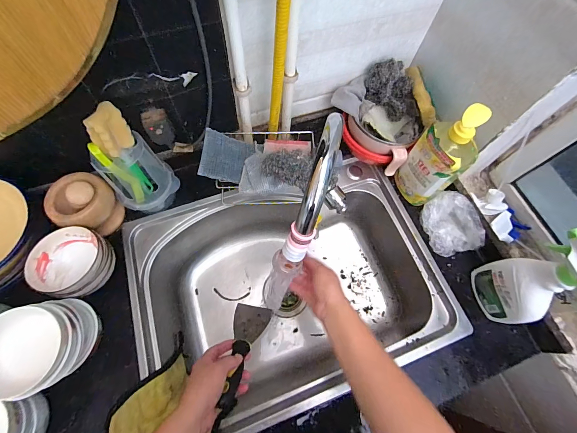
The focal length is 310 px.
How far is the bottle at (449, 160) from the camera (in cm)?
57.8
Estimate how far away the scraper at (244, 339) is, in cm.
50.9
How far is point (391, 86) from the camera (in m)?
0.627
